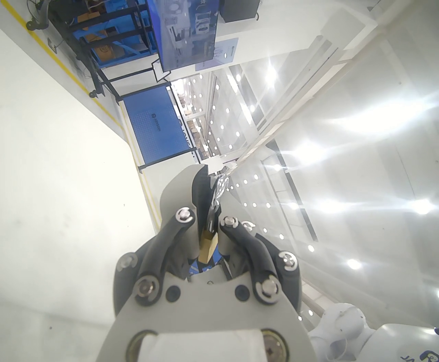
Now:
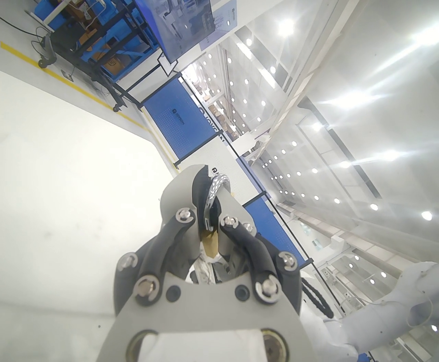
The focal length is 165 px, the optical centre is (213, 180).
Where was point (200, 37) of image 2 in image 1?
[197, 59]
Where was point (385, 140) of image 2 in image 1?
[328, 192]
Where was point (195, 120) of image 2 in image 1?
[171, 130]
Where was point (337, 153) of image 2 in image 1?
[289, 194]
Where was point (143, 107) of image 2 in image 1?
[122, 102]
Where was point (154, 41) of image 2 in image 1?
[154, 46]
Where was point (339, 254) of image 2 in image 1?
hidden
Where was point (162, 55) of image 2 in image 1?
[158, 61]
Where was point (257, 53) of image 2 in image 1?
[243, 90]
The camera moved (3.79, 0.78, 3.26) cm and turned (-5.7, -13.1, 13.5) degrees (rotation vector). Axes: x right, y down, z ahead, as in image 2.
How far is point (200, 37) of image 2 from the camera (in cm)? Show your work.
In image 1: (197, 59)
Lens distortion: too large to triangulate
Depth by eye ≈ 226.7 cm
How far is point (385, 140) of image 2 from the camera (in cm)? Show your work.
In image 1: (328, 192)
Lens distortion: too large to triangulate
Depth by eye ≈ 326.4 cm
